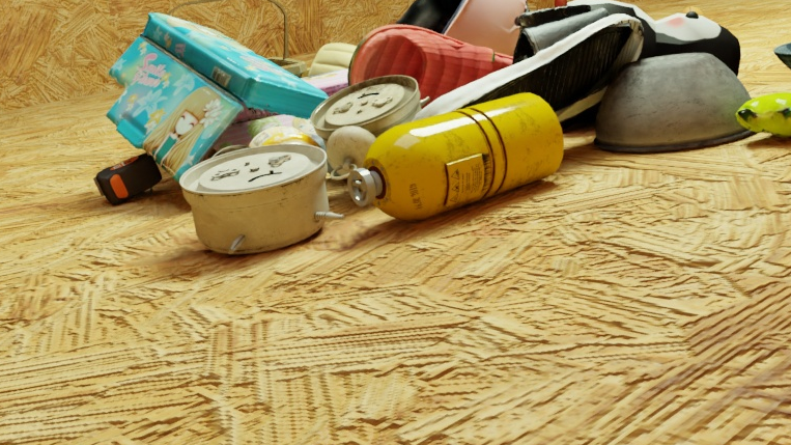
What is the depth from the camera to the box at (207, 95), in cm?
92.9
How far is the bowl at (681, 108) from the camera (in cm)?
83.6
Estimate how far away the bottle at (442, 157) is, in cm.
69.4
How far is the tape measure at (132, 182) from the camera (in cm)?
94.1
